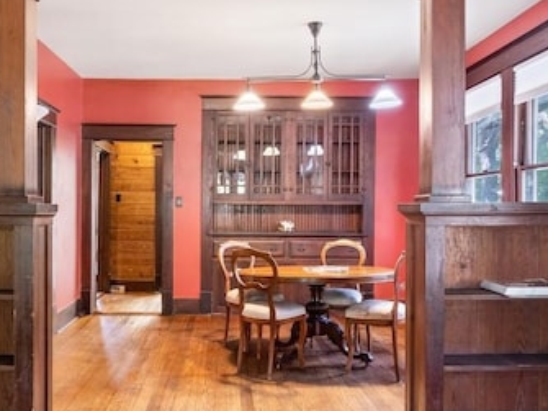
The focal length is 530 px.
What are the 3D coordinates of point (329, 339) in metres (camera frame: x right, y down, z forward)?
(0.48, 1.19, 4.73)

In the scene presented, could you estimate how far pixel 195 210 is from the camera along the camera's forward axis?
6.13 m

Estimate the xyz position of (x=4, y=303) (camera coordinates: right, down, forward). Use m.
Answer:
(-1.24, 0.45, 2.33)

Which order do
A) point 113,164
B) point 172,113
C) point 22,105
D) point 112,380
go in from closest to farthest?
point 22,105 → point 112,380 → point 172,113 → point 113,164

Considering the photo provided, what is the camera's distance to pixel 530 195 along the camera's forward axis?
447 centimetres

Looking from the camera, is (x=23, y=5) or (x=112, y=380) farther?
(x=112, y=380)

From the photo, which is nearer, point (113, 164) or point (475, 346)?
point (475, 346)

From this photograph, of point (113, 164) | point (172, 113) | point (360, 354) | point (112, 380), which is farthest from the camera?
point (113, 164)

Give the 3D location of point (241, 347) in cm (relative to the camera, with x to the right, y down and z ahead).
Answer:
(-25, 106, 392)

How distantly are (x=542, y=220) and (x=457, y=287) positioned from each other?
1.52 feet

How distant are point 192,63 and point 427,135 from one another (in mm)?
3607

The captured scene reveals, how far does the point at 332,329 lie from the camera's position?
178 inches

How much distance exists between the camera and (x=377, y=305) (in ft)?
13.1

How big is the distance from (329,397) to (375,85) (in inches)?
159

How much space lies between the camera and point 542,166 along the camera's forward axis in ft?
14.0

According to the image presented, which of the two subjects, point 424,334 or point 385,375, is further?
point 385,375

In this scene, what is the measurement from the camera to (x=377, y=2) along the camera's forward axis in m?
4.00

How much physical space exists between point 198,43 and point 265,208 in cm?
224

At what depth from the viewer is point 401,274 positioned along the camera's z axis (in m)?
5.43

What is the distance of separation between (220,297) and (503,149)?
330 centimetres

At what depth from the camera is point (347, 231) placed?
20.9ft

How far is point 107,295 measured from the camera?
7.40 metres

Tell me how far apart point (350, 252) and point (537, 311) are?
3612mm
